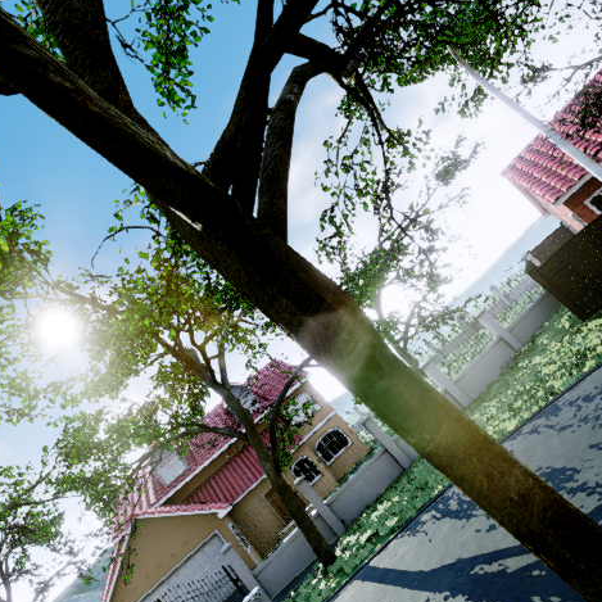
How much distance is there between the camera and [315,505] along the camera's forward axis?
49.6 feet

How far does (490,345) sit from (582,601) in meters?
14.7

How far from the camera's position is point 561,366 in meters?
12.9

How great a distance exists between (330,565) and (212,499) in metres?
13.0

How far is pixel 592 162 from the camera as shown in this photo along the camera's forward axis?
460 inches

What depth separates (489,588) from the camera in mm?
6224

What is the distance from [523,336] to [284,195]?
1858 cm

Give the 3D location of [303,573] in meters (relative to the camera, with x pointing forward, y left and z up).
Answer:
(13.87, -0.07, -9.83)

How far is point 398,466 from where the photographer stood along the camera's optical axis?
52.9ft

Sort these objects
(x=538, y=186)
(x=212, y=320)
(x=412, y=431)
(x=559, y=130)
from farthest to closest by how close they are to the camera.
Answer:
1. (x=559, y=130)
2. (x=538, y=186)
3. (x=212, y=320)
4. (x=412, y=431)

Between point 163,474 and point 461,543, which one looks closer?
point 461,543

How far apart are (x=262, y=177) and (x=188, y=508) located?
18.9 meters

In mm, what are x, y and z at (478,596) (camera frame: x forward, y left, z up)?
(6251, -2787, -4691)

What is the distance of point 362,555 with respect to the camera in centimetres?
1133

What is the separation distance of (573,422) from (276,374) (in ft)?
73.1

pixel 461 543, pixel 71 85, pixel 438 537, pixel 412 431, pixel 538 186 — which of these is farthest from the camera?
pixel 538 186

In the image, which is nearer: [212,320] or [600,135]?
[212,320]

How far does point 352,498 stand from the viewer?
1546cm

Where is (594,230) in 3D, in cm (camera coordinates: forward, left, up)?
(1464, -964, 221)

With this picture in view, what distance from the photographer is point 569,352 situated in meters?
13.3

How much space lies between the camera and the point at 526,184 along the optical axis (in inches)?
863

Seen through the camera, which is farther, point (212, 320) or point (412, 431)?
point (212, 320)

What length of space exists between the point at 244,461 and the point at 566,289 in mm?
18696
